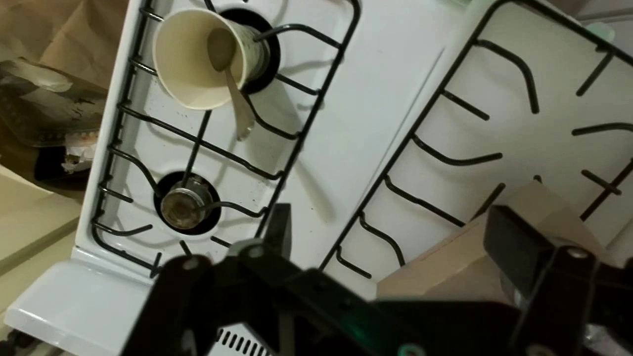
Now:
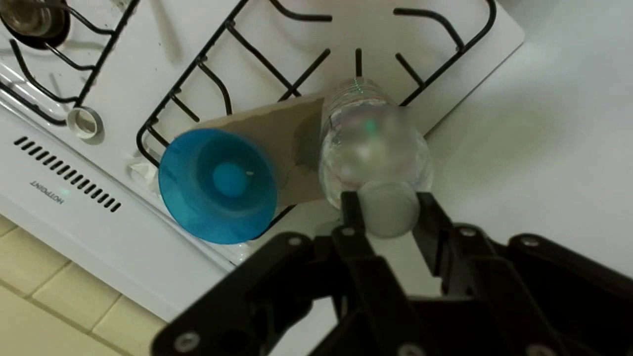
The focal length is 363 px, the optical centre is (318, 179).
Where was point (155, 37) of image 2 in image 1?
[308, 205]
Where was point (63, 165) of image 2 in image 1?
[237, 341]
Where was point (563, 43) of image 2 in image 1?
out of view
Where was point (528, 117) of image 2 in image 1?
out of view
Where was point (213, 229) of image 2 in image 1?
out of view
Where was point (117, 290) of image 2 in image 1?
out of view
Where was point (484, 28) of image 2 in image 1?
out of view
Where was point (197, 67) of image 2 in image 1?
[354, 224]
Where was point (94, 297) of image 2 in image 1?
out of view
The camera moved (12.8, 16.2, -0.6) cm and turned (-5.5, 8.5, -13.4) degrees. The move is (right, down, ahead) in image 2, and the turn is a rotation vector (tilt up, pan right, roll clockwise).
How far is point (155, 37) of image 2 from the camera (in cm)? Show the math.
Match in image 1: (308, 205)
Lens distortion: small
With the camera's turn undone = (308, 205) rotated by (5.5, -8.5, 13.4) degrees = (252, 161)
Shift in y = 161 - 37 = 124 px
Pixels from centre = 161 - 179 = -18 px
Depth = (focal length × move down - pixels from centre × move ahead) / shift = (363 × 16.2 - (-18) × (-0.6)) / 124 = (5880.6 - 10.8) / 124 = 5869.8 / 124 = 47.3 cm
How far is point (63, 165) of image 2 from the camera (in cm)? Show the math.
Match in image 1: (237, 341)
Lens distortion: small
With the camera's turn undone = (237, 341) rotated by (5.5, -8.5, 13.4) degrees = (150, 279)
Shift in y = 279 - 165 = 114 px
Pixels from centre = 279 - 179 = 100 px
Depth = (focal length × move down - pixels from centre × move ahead) / shift = (363 × 16.2 - 100 × (-0.6)) / 114 = (5880.6 - (-60)) / 114 = 5940.6 / 114 = 52.1 cm
